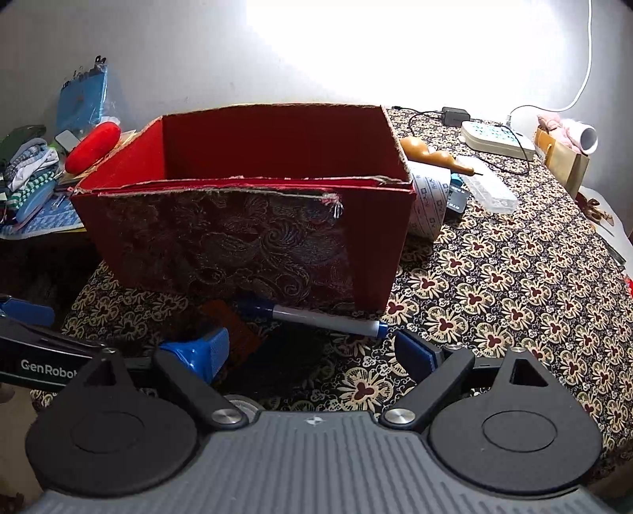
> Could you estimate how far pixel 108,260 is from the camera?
24.5 centimeters
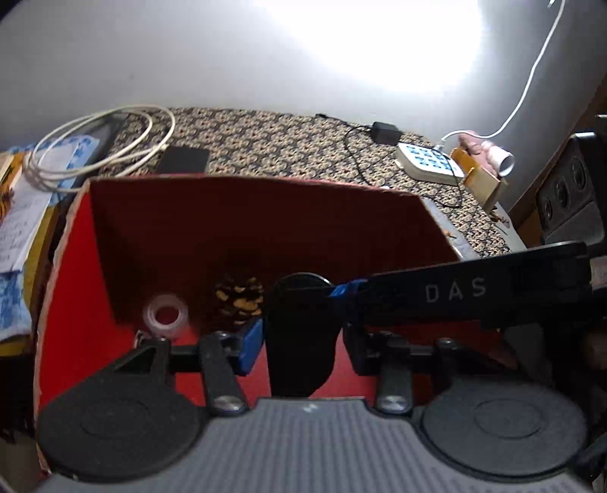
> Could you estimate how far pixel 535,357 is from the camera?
8.6 centimeters
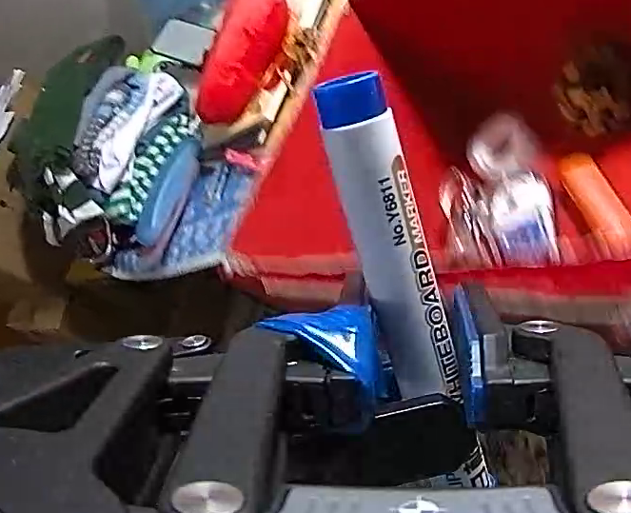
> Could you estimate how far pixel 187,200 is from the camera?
81.1 centimeters
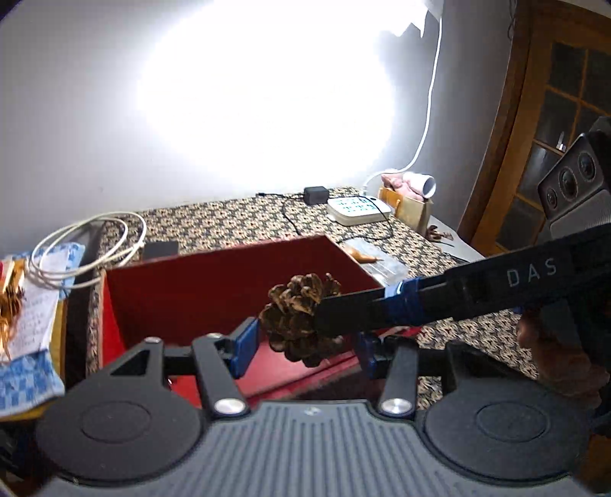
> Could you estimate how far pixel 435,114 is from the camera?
93.3 centimeters
